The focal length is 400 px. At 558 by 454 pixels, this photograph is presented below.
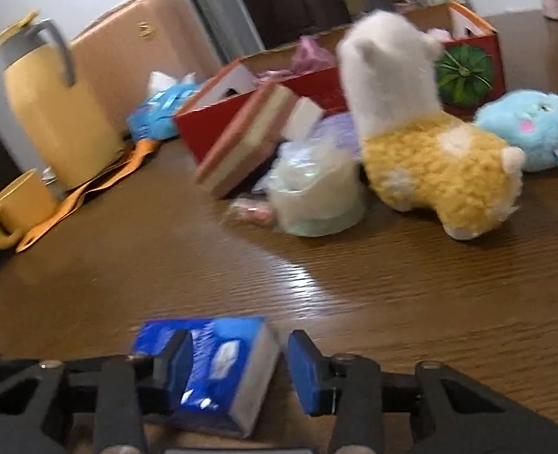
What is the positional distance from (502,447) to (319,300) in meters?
0.165

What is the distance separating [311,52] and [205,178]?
25.6 cm

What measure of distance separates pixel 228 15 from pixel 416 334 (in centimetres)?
457.2

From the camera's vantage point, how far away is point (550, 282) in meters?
0.164

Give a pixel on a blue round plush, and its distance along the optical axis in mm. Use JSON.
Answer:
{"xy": [531, 128], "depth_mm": 214}

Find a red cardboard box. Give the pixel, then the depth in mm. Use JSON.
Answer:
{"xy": [203, 125], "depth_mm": 397}

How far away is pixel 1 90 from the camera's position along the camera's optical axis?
3.022 meters

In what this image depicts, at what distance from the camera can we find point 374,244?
239 millimetres

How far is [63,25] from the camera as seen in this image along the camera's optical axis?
2621 mm

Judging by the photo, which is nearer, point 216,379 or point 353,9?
point 216,379

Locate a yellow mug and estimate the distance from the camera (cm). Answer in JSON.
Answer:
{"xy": [16, 209], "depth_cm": 51.4}

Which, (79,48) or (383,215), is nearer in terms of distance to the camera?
(383,215)

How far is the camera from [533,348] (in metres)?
0.143

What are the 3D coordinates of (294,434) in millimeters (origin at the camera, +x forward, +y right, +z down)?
(154, 8, 87)

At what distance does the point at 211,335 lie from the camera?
0.515ft

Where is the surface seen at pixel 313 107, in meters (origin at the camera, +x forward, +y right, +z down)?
(0.321, 0.030, -0.099)

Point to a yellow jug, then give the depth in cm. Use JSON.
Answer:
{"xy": [51, 98], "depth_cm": 55.0}

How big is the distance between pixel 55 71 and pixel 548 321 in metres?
0.691

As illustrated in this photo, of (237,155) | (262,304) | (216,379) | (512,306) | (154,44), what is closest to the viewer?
(216,379)

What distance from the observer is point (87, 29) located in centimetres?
67.1

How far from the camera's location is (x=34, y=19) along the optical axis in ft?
1.660
